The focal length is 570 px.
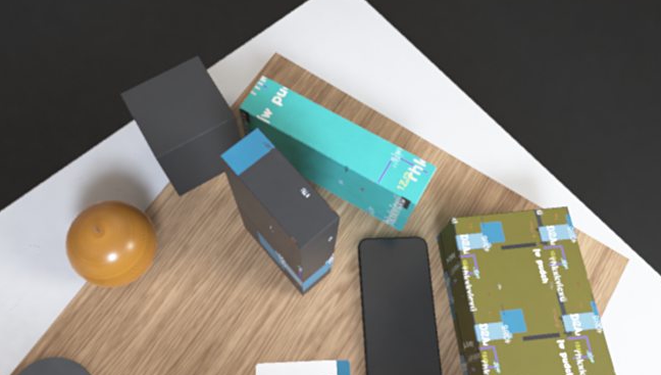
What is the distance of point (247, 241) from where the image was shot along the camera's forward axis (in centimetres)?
55.8

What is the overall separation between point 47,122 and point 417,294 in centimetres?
106.5

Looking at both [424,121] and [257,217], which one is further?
[424,121]

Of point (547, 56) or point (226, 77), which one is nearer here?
point (226, 77)

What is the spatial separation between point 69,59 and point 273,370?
1.104 metres

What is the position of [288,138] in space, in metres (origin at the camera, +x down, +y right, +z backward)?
(-0.045, -0.039, -0.517)

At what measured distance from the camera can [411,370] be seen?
0.514 m

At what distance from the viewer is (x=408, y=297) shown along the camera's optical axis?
1.761 ft

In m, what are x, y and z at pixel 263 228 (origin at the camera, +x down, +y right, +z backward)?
(0.033, -0.054, -0.455)

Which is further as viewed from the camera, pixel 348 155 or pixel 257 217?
pixel 348 155

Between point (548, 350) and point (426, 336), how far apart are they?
0.342 feet

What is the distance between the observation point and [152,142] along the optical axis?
486mm

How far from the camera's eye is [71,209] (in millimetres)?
563

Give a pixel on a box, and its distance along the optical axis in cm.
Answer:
(185, 123), 49.4 cm

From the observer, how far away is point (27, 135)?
49.41 inches

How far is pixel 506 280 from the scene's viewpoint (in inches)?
19.26

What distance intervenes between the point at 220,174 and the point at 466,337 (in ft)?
0.935

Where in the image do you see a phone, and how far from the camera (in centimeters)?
[398,315], 53.1 centimeters

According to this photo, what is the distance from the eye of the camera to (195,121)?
495 mm
